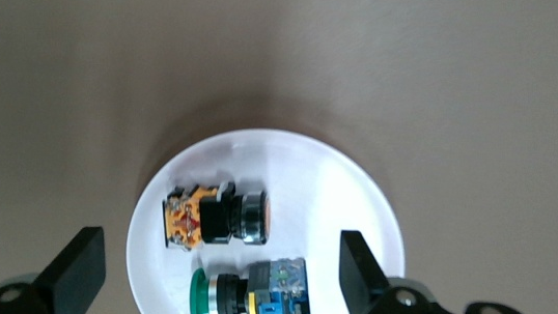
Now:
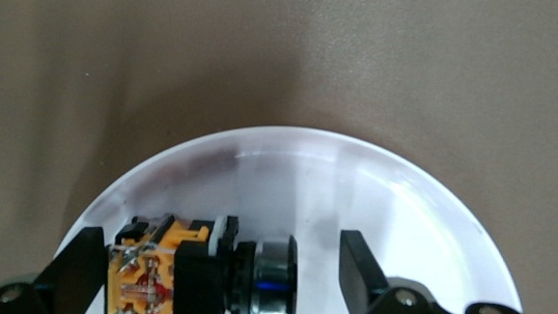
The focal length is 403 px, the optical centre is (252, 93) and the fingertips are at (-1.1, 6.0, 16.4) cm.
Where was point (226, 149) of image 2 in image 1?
[226, 143]
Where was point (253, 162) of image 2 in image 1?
[242, 149]
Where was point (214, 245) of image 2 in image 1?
[219, 196]
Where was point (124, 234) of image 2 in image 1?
[172, 195]
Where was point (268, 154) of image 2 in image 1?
[250, 145]
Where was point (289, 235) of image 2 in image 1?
[262, 190]
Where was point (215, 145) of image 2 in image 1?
[219, 141]
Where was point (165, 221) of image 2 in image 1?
[193, 188]
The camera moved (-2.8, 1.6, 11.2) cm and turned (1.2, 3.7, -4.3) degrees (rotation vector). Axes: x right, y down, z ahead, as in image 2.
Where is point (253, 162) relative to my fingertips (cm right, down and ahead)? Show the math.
In image 1: (242, 149)
Lens distortion: small
With the camera's turn undone = (242, 149) rotated by (-1.2, -3.7, 4.3) degrees = (211, 156)
Parallax in x = 211 - 253 = -42 px
Pixels from centre = 211 - 252 = -41 px
Depth = (focal length * move right - pixels from centre * move ahead) / parallax = (403 * (-2.8) - (-41) * 11.2) / (-42) = (-1128.4 - (-459.2)) / (-42) = -669.2 / (-42) = 15.9 cm
Right of the camera = (x - centre x) * depth / focal length = (253 - 252) * 15.9 / 403 = 0.0 cm
Down from the camera = (y - centre y) * depth / focal length = (162 - 93) * 15.9 / 403 = 2.7 cm
Offset = (right, down, depth) - fingertips = (0.0, 2.7, 15.9) - (-1.1, 6.0, 16.4) = (1.1, -3.3, -0.5) cm
Between the fingers? no
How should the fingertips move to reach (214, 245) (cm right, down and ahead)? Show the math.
In image 1: (219, 196)
Lens distortion: small
With the camera's turn undone = (219, 196) rotated by (-1.2, -3.7, 4.3) degrees = (184, 202)
Parallax in y = 202 - 245 = -43 px
Pixels from centre = 202 - 93 = 109 px
Depth = (focal length * move down - pixels from centre * move ahead) / parallax = (403 * 1.6 - 109 * 11.2) / (-43) = (644.8 - 1220.8) / (-43) = -576 / (-43) = 13.4 cm
Right of the camera = (x - centre x) * depth / focal length = (214 - 252) * 13.4 / 403 = -1.3 cm
Down from the camera = (y - centre y) * depth / focal length = (245 - 93) * 13.4 / 403 = 5.1 cm
Offset = (right, down, depth) - fingertips = (-1.3, 5.1, 13.4) - (-1.1, 6.0, 16.4) = (-0.2, -0.9, -3.0) cm
Between the fingers? maybe
